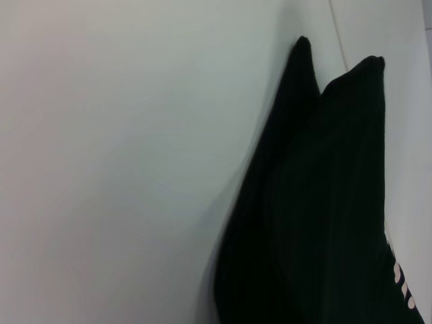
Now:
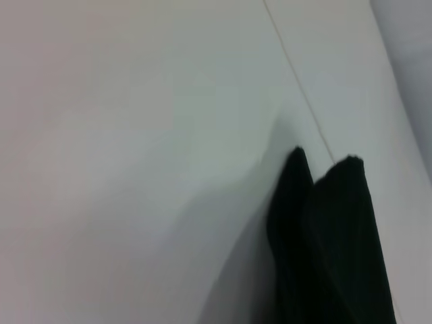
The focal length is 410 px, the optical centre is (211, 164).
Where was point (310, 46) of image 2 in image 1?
out of view
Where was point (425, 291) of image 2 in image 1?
[393, 112]
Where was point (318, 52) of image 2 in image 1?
out of view
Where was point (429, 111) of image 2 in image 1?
out of view
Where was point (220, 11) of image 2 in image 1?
out of view
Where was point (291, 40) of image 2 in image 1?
out of view
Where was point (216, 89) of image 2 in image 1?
out of view
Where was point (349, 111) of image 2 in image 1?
out of view
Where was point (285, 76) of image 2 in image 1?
out of view
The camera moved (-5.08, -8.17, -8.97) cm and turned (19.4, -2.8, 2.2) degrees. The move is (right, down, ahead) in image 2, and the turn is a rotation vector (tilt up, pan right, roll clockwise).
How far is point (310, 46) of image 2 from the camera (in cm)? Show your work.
Match in image 1: out of view, so can't triangulate
Depth by eye ≈ 41.7 cm
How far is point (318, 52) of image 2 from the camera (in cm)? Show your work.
Match in image 1: out of view, so can't triangulate
Depth by eye ≈ 43.6 cm
